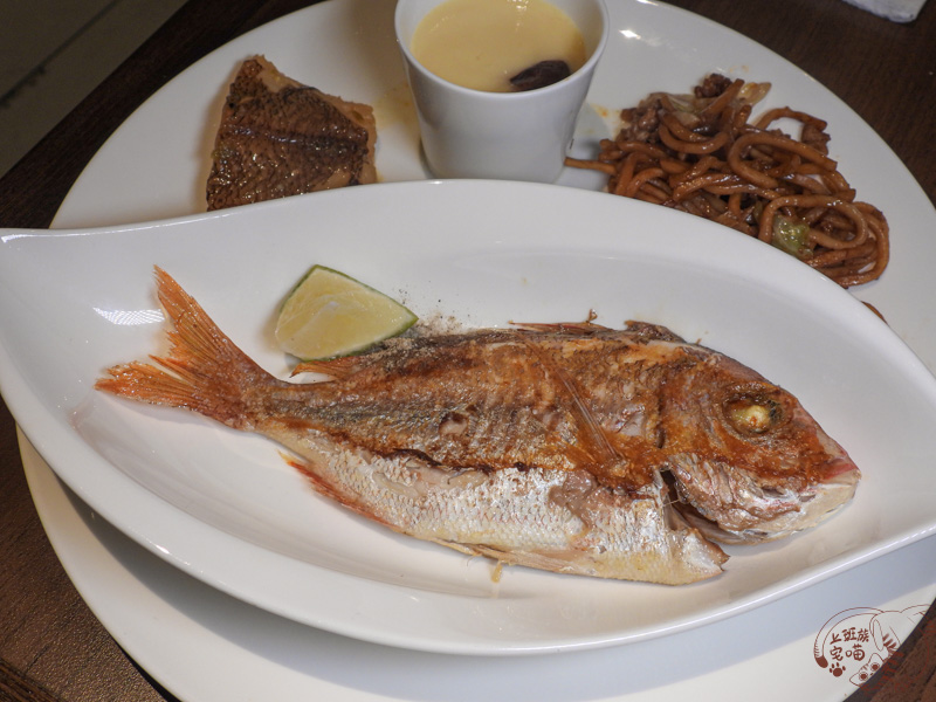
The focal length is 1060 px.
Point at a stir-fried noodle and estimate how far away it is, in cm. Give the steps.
Pixel: (747, 174)
Edge pixels: (623, 116), (887, 242)
Span in the image = √((887 - 623)² + (242 - 116)²) = 293 px
Real span ≈ 10.1 cm
Depth = focal length × real span / span in the image = 1060 × 10.1 / 293 = 36.5 cm
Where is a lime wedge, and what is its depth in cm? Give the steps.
Pixel: (337, 316)
Edge pixels: (276, 322), (412, 312)
Span in the image = √((412 - 276)² + (322 - 312)²) = 136 px
Real span ≈ 4.1 cm
Depth = focal length × real span / span in the image = 1060 × 4.1 / 136 = 32.0 cm
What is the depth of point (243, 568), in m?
0.268
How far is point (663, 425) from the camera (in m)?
0.295
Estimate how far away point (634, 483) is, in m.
0.291
